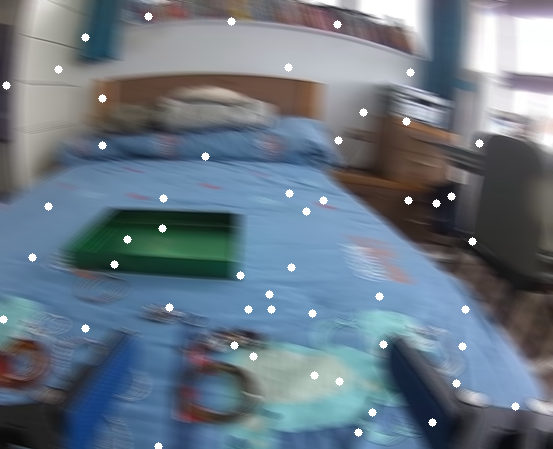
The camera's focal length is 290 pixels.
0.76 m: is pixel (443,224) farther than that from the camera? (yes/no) Yes.
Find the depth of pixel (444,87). 1.80 m.
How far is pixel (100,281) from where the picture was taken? 0.39 m.
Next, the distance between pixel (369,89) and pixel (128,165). 1.73 m.
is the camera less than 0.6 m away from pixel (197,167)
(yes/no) No.
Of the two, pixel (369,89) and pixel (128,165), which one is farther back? Pixel (369,89).
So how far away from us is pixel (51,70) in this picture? 1.25 m.
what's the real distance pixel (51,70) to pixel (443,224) 2.73 m.
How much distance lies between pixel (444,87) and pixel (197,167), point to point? 1.95 m.
